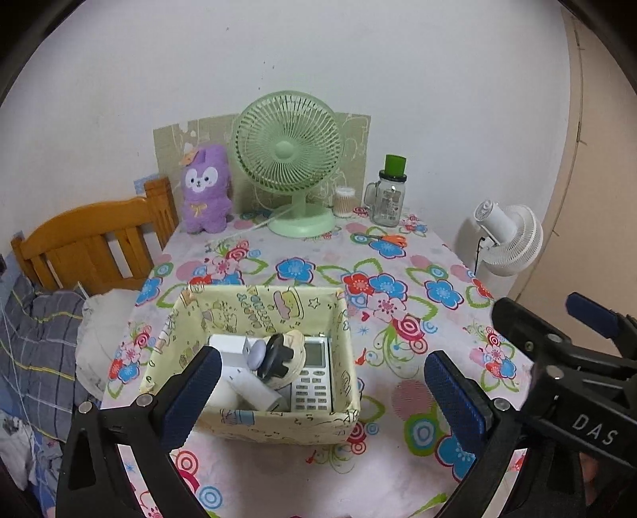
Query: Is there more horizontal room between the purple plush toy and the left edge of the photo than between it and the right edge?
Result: no
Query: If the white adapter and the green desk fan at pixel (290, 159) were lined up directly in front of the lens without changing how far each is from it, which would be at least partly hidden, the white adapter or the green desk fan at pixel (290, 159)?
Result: the green desk fan
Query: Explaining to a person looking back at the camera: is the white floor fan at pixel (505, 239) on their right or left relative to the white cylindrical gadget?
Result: left
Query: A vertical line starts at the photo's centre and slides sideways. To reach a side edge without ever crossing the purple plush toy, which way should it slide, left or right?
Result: right
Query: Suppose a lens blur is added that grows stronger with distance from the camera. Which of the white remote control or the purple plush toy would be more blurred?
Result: the purple plush toy
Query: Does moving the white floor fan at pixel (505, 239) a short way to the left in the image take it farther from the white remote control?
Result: no
